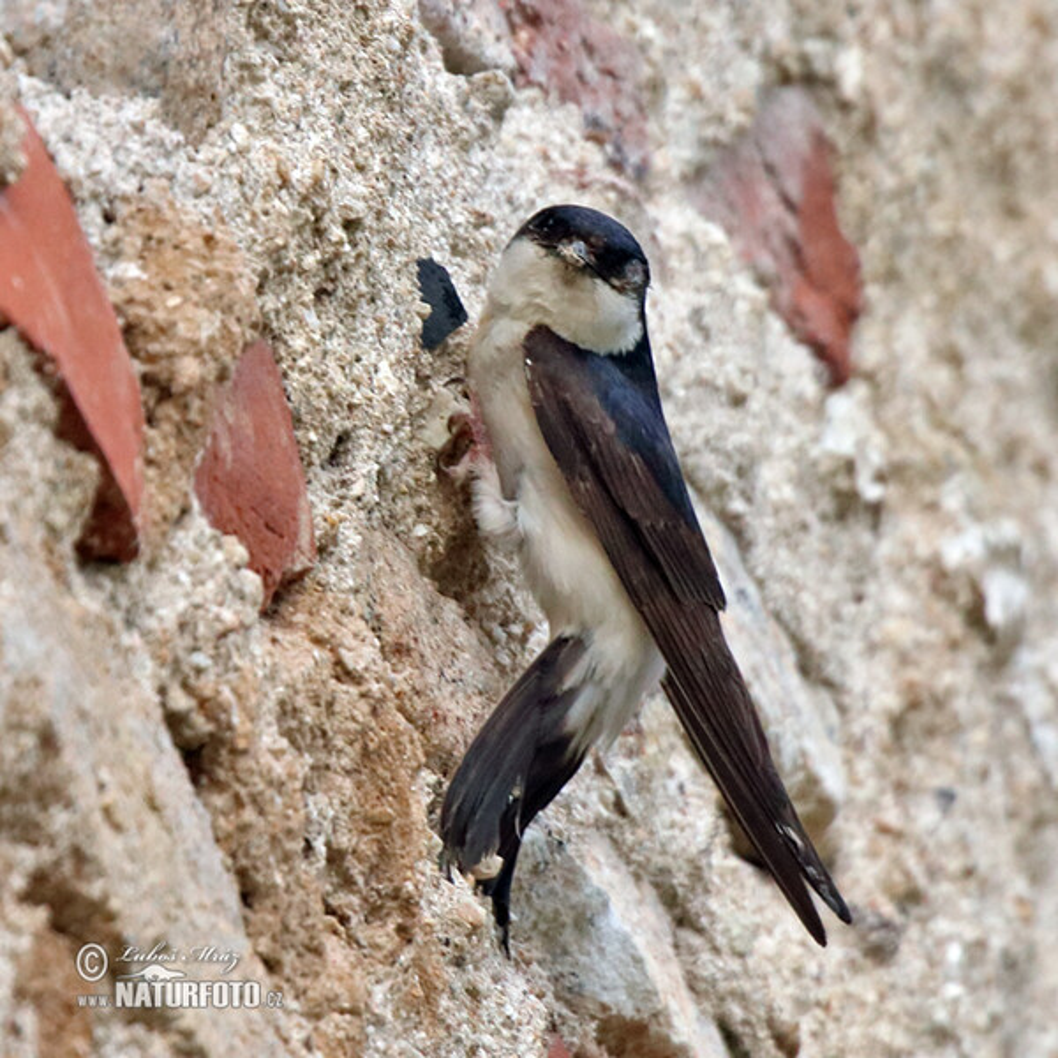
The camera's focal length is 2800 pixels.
Input: Tell me the actual length of the bird located at (600, 559). Report lengths in cm.
Output: 12.6
Input: depth of the bird located at (600, 559)
Report lengths in cm.
Output: 46.1
